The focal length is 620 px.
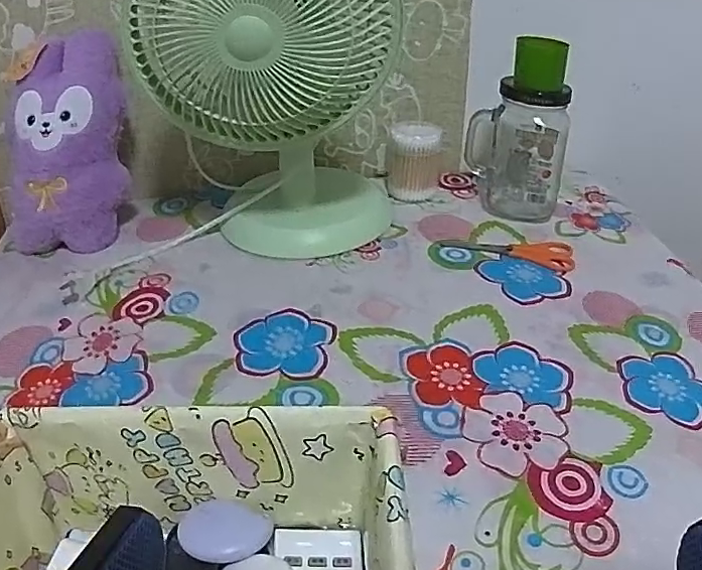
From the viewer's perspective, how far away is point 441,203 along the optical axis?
0.659m

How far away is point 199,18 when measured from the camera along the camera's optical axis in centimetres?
41.2

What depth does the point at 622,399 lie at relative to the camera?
40.0cm

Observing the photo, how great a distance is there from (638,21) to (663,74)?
0.278ft

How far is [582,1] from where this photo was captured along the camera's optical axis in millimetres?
644

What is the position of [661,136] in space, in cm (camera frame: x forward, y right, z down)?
(75.5, 41.7, -21.1)

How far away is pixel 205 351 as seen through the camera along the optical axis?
1.496ft

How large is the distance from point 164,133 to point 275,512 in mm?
494

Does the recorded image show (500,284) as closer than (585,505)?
No

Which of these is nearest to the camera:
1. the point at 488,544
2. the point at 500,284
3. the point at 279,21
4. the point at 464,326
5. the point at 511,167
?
the point at 488,544

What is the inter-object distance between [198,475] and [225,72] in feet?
0.962

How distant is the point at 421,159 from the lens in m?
0.642

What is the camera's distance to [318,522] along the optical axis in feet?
0.964

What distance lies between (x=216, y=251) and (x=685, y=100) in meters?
0.635

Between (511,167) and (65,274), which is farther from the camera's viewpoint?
(511,167)

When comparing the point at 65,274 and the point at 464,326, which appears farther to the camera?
the point at 65,274

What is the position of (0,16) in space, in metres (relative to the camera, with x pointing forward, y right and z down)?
(0.547, -0.383, -0.293)

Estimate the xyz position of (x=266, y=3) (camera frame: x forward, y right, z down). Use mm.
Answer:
(404, -63, -199)

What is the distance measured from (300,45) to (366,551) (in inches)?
13.20

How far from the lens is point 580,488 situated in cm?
33.9

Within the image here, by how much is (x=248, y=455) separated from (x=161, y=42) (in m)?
0.320

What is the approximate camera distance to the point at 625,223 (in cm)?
62.8

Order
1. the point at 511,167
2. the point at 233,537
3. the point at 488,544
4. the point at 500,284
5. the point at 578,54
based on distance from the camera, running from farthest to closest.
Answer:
the point at 578,54 > the point at 511,167 > the point at 500,284 > the point at 488,544 > the point at 233,537
